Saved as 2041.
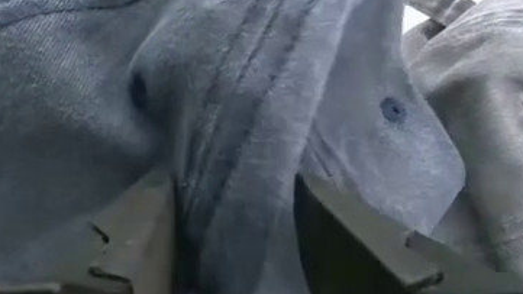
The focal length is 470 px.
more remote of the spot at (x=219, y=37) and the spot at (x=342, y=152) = the spot at (x=342, y=152)
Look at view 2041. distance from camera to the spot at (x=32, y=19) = 11 cm
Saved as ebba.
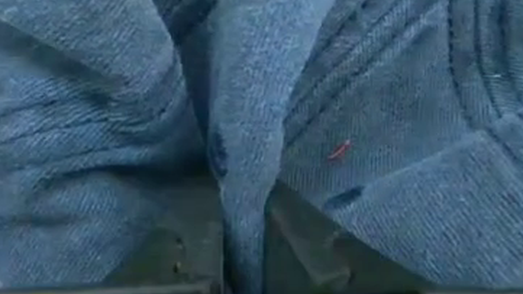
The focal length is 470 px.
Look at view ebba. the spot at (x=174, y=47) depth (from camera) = 11 cm
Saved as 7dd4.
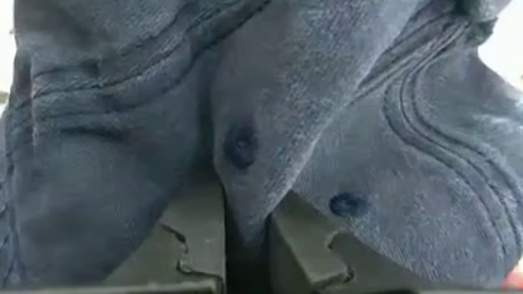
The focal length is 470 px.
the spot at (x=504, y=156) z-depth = 12 cm
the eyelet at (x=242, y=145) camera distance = 9 cm
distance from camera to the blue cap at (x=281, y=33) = 9 cm
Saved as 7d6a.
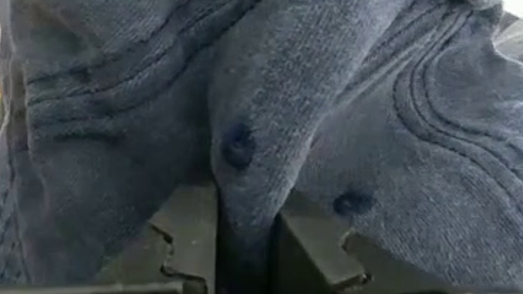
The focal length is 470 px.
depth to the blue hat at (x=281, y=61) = 9 cm
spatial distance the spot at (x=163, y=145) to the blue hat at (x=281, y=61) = 3 cm
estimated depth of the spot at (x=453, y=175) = 11 cm
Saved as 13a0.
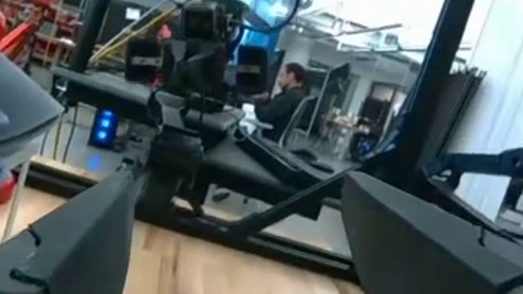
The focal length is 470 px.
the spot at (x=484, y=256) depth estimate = 7 cm
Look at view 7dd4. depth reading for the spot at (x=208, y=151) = 11 cm
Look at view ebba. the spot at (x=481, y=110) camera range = 12 cm
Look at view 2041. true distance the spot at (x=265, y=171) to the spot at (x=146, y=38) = 4 cm
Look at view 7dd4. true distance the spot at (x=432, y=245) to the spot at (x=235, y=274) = 5 cm
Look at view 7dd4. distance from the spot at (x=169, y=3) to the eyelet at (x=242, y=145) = 4 cm
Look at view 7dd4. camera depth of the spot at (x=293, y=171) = 9 cm
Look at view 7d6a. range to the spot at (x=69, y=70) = 10 cm
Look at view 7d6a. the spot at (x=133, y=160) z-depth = 10 cm
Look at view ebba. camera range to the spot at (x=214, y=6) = 10 cm
